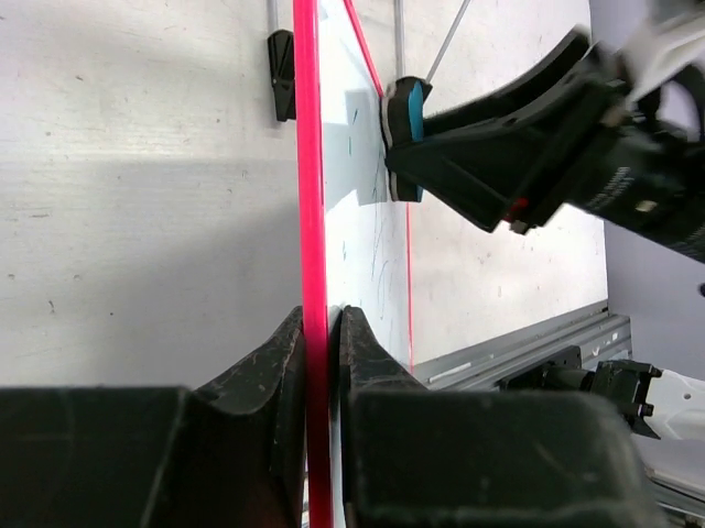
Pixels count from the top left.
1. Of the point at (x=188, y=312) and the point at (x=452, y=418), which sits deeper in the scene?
The point at (x=188, y=312).
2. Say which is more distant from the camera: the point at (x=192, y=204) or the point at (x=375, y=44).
The point at (x=375, y=44).
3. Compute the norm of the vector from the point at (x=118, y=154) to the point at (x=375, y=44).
About 276 mm.
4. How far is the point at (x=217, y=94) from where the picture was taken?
About 339 mm.
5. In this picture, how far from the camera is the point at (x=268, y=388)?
About 79 mm.
